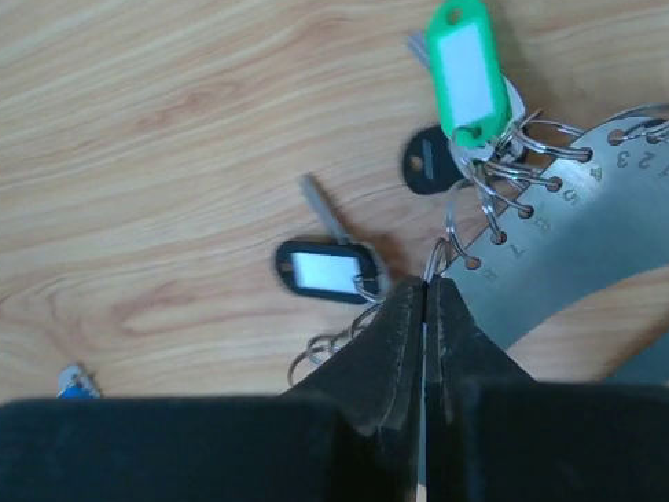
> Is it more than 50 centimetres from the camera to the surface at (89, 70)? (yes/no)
No.
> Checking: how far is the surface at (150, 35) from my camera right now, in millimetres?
244 millimetres.
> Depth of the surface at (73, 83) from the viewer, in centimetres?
27.0 centimetres.
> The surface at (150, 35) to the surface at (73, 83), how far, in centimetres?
4.9 centimetres.
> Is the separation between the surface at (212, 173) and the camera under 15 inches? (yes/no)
Yes.
